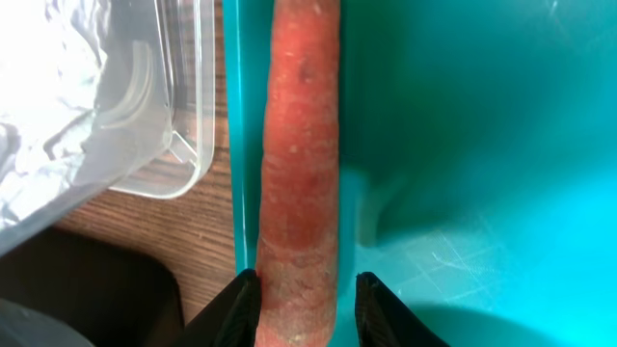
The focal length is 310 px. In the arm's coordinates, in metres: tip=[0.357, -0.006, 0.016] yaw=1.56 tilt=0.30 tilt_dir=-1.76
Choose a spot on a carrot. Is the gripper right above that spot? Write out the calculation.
Carrot: at (299, 217)
Where the gripper would land: (306, 285)
Offset right in the image ≈ -0.001 m
Offset up in the image ≈ 0.026 m
Image right, in the arm's axes = (cos(yaw), sin(yaw)) = (cos(1.56), sin(1.56)) = (0.011, 1.000)
Image up, in the arm's axes = (-sin(yaw), cos(yaw)) = (-1.000, 0.011)
Move = offset right × image right + offset up × image up = -0.001 × (0.011, 1.000) + 0.026 × (-1.000, 0.011) = (-0.026, -0.001) m
New position = tip + move = (0.357, -0.006) + (-0.026, -0.001) = (0.331, -0.007) m
Distance to move = √((-0.026)² + (-0.001)²) = 0.026 m
Lined up (within 0.02 m)? 0.026 ≥ 0.02, so no
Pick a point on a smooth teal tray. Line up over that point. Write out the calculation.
Smooth teal tray: at (478, 77)
Where the gripper would land: (306, 285)
Offset right in the image ≈ 0.038 m
Offset up in the image ≈ 0.060 m
Image right, in the arm's axes = (cos(yaw), sin(yaw)) = (cos(1.56), sin(1.56)) = (0.011, 1.000)
Image up, in the arm's axes = (-sin(yaw), cos(yaw)) = (-1.000, 0.011)
Move = offset right × image right + offset up × image up = 0.038 × (0.011, 1.000) + 0.060 × (-1.000, 0.011) = (-0.060, 0.039) m
New position = tip + move = (0.357, -0.006) + (-0.060, 0.039) = (0.297, 0.033) m
Distance to move = √((-0.060)² + 0.039²) = 0.072 m
Lined up before the move (within 0.02 m)? 0.072 ≥ 0.02, so no
